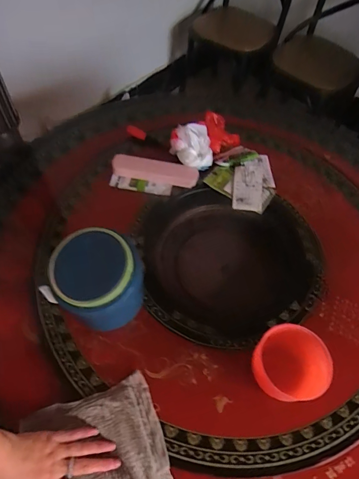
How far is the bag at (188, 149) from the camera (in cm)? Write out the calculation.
Edges: (198, 123), (198, 170)
Real size ≈ 10.9 cm
Size in pixels = 170 - 123 = 47 px
Focal length ≈ 330 px
Depth = focal length * real size / size in pixels = 330 * 10.9 / 47 = 76.5 cm
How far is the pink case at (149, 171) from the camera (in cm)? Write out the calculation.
Edges: (111, 164), (198, 178)
Real size ≈ 20.1 cm
Size in pixels = sqrt((198 - 111)^2 + (178 - 164)^2) = 88 px
Depth = focal length * real size / size in pixels = 330 * 20.1 / 88 = 75.4 cm
